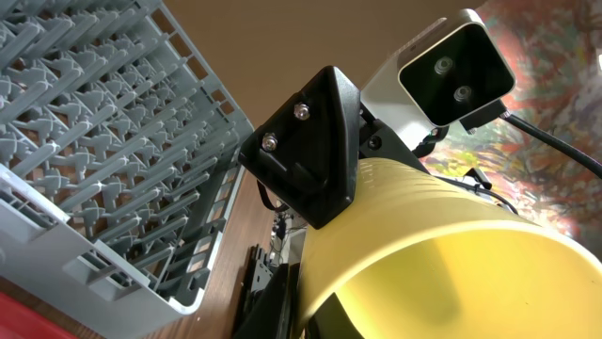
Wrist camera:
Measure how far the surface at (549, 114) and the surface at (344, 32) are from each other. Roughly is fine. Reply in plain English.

The 3D distance between the surface at (549, 114) and the surface at (344, 32) comes to 2518 millimeters.

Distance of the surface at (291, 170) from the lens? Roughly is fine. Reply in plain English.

Along the camera's viewing axis, the surface at (291, 170) is 127 millimeters out.

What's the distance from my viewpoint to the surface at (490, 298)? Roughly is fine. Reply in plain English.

The camera sees the surface at (490, 298) at a depth of 105 millimeters.

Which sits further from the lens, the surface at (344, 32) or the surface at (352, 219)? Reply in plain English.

Comparing the surface at (352, 219) with the surface at (344, 32), the object at greater depth is the surface at (344, 32).

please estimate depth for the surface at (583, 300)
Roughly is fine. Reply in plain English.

From the viewpoint of this photo, the surface at (583, 300) is 77 millimeters away.

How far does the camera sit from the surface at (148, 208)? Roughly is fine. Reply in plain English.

The depth of the surface at (148, 208) is 429 millimeters.

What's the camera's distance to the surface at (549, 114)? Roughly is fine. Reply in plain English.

The distance between the camera and the surface at (549, 114) comes out to 2422 millimeters.

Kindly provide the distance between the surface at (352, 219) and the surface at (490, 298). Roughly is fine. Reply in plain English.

The surface at (490, 298) lies at a distance from the surface at (352, 219) of about 63 millimeters.

